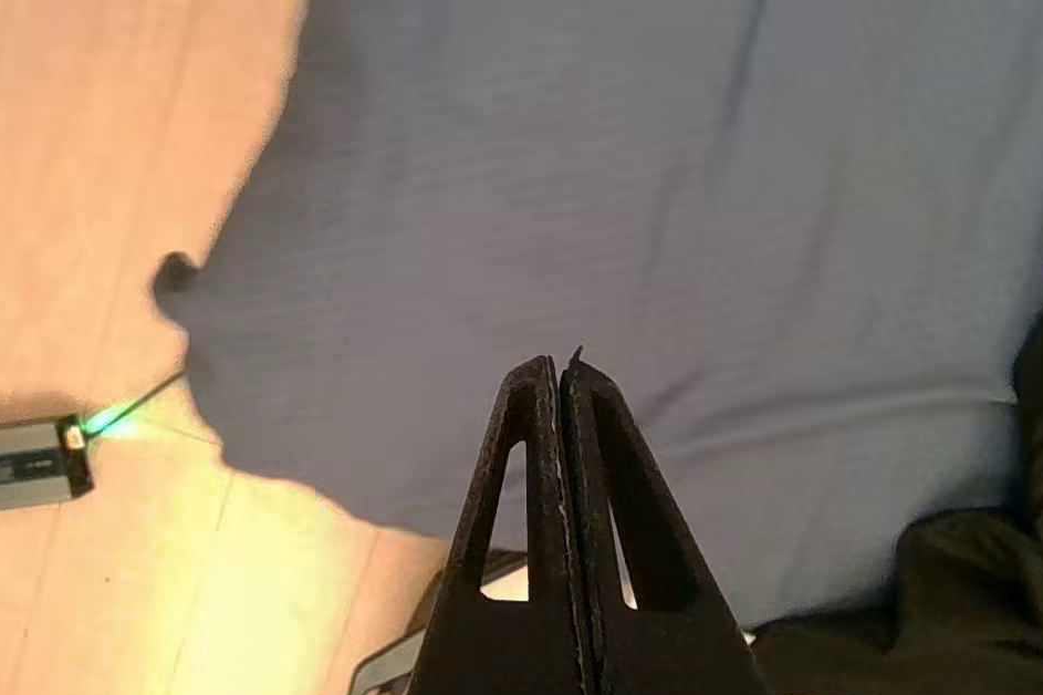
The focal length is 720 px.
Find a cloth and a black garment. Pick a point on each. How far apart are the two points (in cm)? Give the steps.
Cloth: at (750, 192), depth ≈ 31.7 cm
Black garment: at (1040, 621), depth ≈ 33.3 cm
Difference across the image ≈ 24.3 cm
Depth difference = 33.3 − 31.7 = 1.6 cm
Straight-line distance = √(difference across the image² + depth difference²) = √(24.3² + 1.6²) = 24.4 cm
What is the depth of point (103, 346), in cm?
96.1
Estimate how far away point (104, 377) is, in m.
0.967
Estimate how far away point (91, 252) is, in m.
0.941
